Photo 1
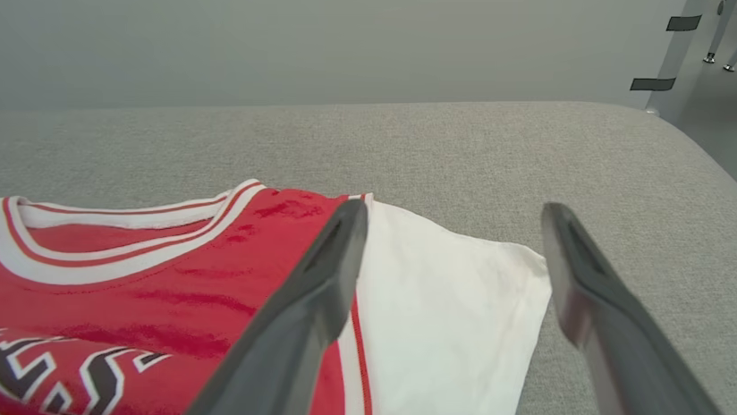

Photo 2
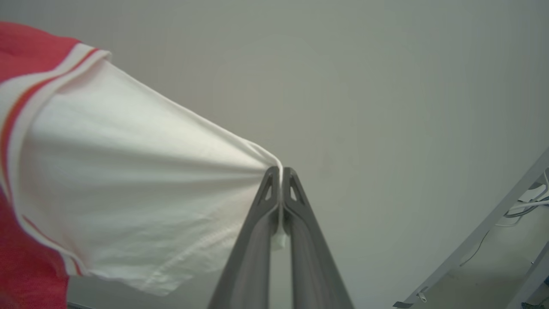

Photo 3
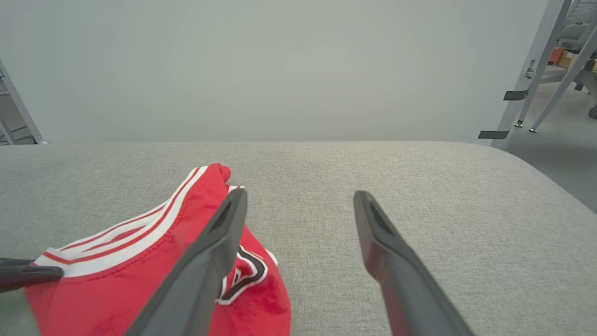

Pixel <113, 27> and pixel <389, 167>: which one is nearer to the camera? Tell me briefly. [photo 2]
Comparing pixel <113, 27> and pixel <389, 167>, the smaller distance from the camera belongs to pixel <113, 27>.
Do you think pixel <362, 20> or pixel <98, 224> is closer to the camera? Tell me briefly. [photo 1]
Of pixel <362, 20> and pixel <98, 224>, the shallower in depth is pixel <98, 224>.
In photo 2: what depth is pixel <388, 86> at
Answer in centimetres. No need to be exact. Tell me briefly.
Measured from the camera, pixel <388, 86> is 31cm away.
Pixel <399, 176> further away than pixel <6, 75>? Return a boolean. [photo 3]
False
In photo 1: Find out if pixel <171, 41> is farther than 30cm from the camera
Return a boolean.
True
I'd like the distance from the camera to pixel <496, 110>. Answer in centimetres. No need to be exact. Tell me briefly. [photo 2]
Pixel <496, 110> lies at roughly 32cm from the camera.
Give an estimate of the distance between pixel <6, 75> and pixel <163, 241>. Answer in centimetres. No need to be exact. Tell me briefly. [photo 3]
As the crow flies, pixel <6, 75> to pixel <163, 241> is 77cm.
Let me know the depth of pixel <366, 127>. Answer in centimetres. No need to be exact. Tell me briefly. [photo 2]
Pixel <366, 127> appears at a camera distance of 33cm.
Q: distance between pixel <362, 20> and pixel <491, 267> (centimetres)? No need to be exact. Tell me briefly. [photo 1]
The distance separating pixel <362, 20> and pixel <491, 267> is roughly 43cm.
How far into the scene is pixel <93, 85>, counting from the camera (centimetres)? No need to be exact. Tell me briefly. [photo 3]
From the lens, pixel <93, 85> is about 61cm away.
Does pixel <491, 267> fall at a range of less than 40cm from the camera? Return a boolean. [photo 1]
True
